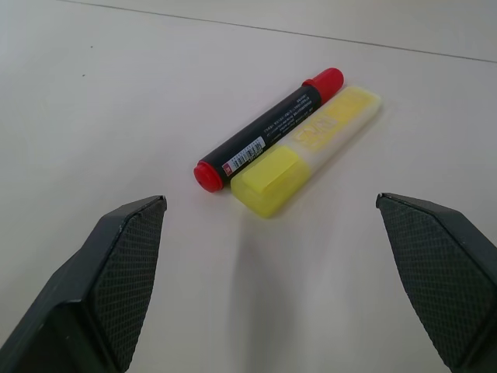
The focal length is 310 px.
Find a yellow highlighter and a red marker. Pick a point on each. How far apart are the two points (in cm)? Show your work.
Yellow highlighter: at (269, 180), depth ~ 15.1 cm
Red marker: at (216, 169), depth ~ 15.5 cm
Offset across the image ~ 2.7 cm
Depth offset = 15.5 - 15.1 = 0.4 cm
Total distance = sqrt(offset across the image**2 + depth offset**2) = sqrt(2.7**2 + 0.4**2) = 2.7 cm
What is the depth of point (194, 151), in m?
0.176
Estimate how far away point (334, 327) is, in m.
0.115
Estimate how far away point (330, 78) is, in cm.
19.8
